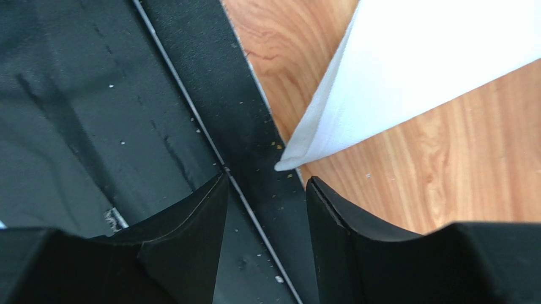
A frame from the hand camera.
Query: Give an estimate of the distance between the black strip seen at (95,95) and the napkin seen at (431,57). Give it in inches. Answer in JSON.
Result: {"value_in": 7.0}
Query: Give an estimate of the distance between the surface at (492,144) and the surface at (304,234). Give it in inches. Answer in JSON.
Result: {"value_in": 5.1}
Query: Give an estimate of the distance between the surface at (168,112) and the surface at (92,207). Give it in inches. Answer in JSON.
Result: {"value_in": 2.7}
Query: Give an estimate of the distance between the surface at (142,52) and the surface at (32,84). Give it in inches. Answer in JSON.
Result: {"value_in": 2.1}
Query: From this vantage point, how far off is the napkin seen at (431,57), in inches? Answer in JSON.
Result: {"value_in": 5.8}
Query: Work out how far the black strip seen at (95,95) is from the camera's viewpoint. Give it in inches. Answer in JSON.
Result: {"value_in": 5.3}
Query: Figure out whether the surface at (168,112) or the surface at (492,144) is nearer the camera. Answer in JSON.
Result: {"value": "surface at (168,112)"}
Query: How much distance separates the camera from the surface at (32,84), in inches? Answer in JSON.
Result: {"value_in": 5.1}
